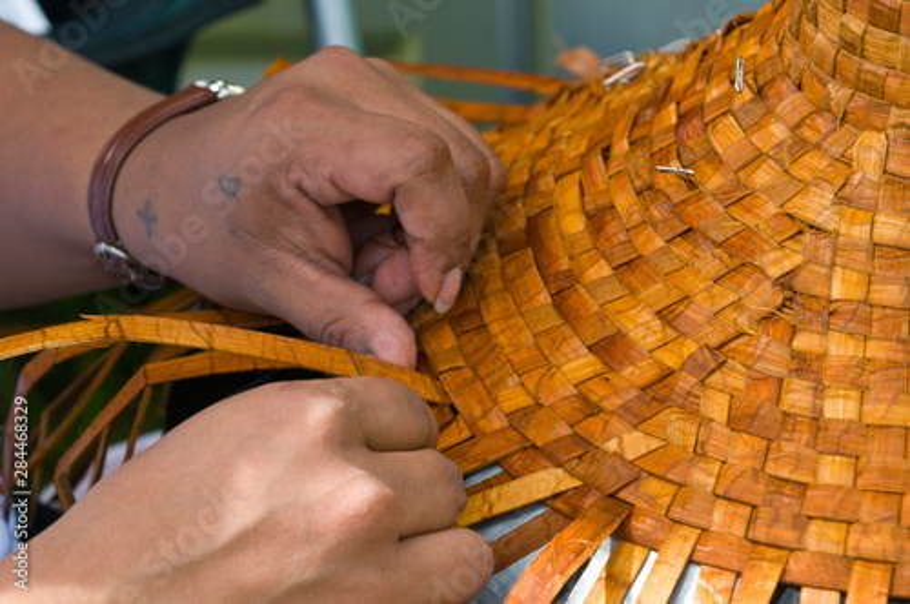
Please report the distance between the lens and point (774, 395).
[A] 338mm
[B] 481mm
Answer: A
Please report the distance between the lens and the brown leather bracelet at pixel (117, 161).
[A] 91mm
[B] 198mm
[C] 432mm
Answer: C
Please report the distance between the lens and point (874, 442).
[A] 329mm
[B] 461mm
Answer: A
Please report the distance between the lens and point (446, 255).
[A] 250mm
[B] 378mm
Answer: B
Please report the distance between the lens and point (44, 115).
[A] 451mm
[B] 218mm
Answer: A
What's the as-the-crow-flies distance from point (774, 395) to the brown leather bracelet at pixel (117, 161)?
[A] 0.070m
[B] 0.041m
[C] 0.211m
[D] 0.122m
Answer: C
